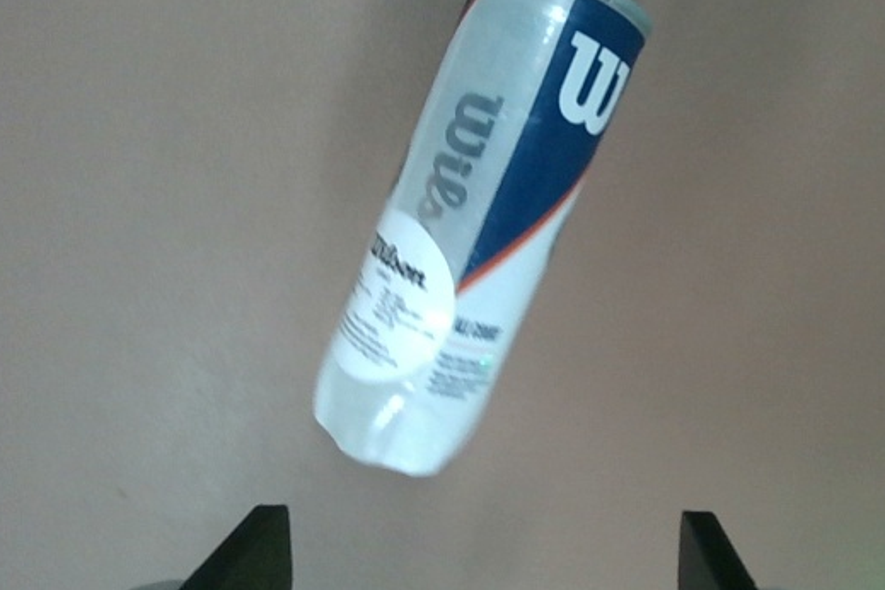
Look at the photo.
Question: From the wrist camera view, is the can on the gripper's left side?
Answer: Yep.

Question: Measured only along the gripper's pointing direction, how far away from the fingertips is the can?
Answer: 9.8 centimeters.

